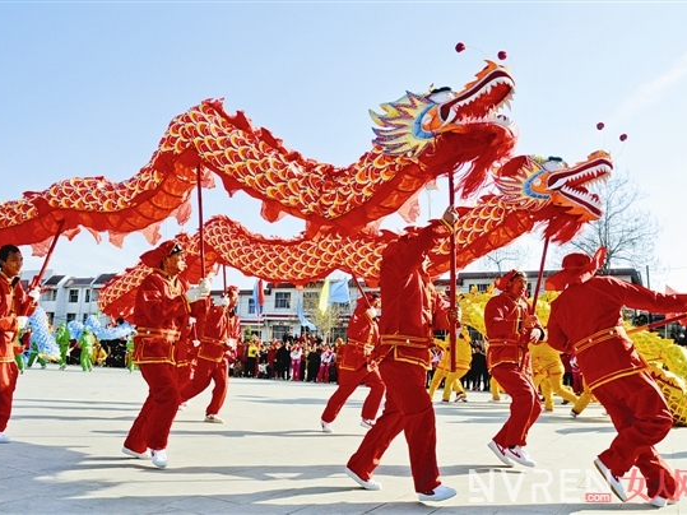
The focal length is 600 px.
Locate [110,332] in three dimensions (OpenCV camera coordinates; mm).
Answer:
(-8961, 2863, 22991)

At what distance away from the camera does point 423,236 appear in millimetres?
3824

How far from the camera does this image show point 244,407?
9.35 m

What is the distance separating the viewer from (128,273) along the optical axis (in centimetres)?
1017

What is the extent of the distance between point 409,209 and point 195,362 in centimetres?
335

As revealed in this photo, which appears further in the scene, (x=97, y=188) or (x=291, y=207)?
(x=97, y=188)

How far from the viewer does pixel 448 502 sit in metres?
3.61

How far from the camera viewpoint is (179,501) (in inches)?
135

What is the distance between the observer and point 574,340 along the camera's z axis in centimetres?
414

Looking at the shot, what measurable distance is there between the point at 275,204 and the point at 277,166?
0.34 metres

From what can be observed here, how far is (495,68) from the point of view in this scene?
436 centimetres

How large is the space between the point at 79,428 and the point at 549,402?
24.4 ft

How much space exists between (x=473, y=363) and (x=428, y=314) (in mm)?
12880

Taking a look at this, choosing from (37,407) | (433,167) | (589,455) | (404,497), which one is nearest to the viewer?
(404,497)

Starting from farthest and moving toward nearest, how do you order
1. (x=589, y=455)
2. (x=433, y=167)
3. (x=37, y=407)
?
(x=37, y=407), (x=589, y=455), (x=433, y=167)

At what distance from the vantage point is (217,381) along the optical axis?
7.45 metres

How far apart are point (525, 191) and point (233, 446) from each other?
3630mm

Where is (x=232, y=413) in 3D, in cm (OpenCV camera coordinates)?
(-154, 216, 832)

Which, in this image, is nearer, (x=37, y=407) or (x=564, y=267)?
(x=564, y=267)

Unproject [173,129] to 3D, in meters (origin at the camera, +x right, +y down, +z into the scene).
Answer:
(-1.65, -1.25, 5.85)

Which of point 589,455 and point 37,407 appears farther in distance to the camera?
point 37,407

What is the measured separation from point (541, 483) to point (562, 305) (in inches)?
48.7

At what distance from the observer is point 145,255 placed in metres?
4.92
